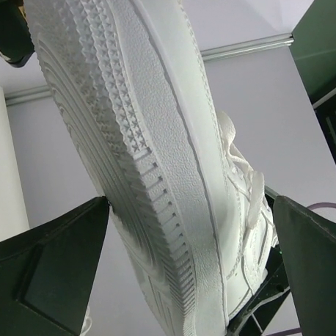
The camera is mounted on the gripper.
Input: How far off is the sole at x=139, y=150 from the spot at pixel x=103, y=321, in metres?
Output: About 0.837 metres
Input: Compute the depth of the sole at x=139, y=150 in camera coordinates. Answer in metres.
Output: About 0.106 metres
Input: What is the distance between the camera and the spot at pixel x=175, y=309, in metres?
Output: About 0.143 metres
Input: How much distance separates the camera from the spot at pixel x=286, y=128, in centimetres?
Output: About 89.2 centimetres
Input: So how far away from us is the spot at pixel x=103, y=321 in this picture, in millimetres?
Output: About 803 millimetres
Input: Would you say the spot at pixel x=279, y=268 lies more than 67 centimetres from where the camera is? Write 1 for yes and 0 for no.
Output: 0
